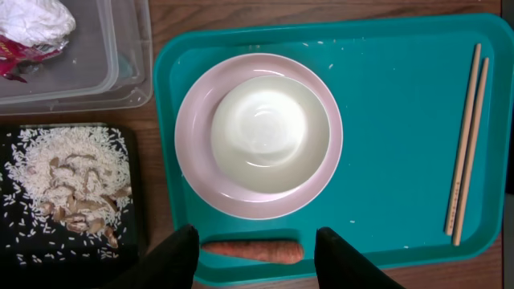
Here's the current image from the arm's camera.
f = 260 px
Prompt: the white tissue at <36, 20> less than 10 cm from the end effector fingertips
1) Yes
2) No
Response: 2

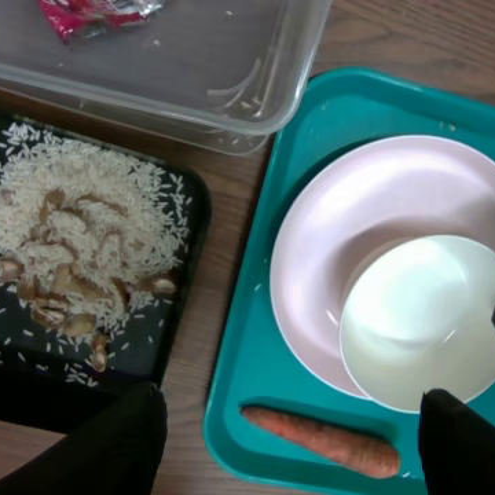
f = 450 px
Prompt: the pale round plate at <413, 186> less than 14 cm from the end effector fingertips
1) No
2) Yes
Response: 1

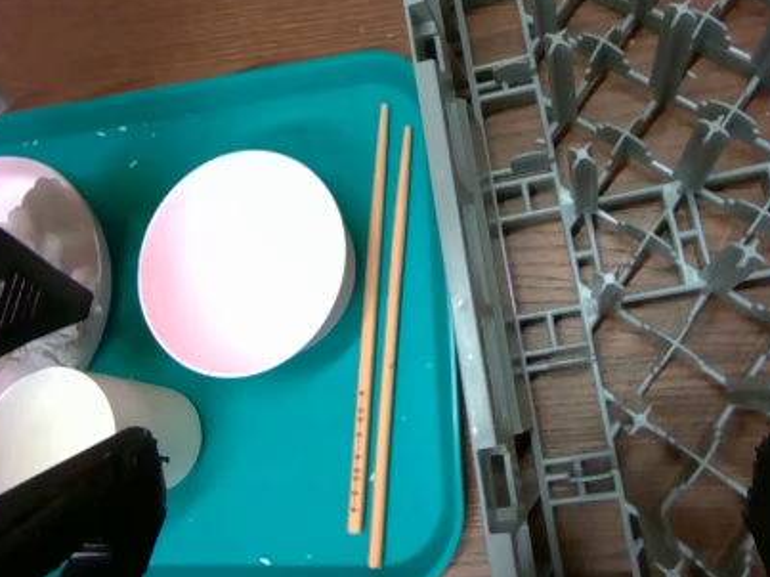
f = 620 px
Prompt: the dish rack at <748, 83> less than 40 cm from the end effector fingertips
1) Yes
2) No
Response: 1

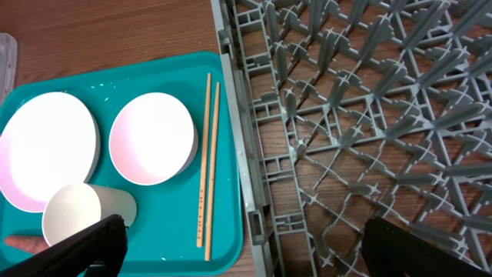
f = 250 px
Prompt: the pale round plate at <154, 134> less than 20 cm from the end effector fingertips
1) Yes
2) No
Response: 2

